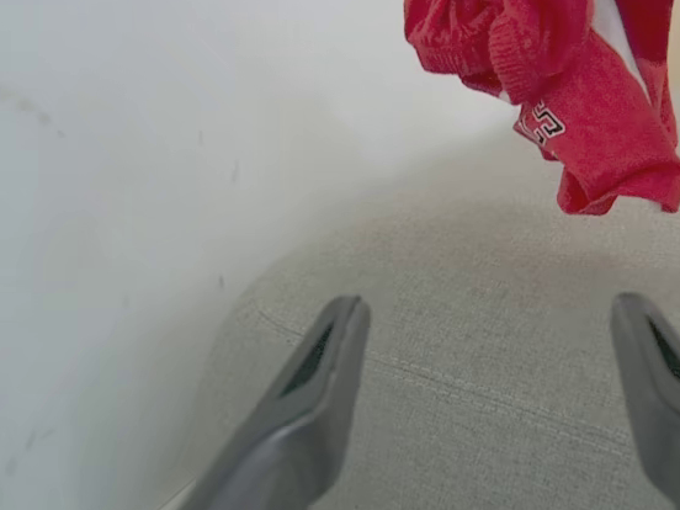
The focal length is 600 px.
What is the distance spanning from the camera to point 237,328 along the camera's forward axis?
411 millimetres

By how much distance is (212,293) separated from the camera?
568mm

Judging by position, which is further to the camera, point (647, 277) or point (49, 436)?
point (49, 436)

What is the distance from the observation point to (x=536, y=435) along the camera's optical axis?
288 mm

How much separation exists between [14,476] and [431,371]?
12.11 inches

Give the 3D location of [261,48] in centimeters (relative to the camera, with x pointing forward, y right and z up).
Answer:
(54.4, -6.4, 17.7)

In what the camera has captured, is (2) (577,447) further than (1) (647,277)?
No

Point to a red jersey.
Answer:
(564, 19)

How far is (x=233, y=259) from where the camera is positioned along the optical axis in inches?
22.78

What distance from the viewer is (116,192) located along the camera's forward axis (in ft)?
1.526

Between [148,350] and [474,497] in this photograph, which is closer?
[474,497]

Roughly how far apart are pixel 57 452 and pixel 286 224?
274 millimetres

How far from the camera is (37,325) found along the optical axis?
442 millimetres

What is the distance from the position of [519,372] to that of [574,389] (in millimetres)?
31

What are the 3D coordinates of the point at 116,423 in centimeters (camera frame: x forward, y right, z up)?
(51.5, -17.2, -13.3)

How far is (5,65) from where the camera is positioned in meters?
0.386

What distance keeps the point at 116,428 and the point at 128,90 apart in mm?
260

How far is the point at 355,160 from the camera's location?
69.7 centimetres
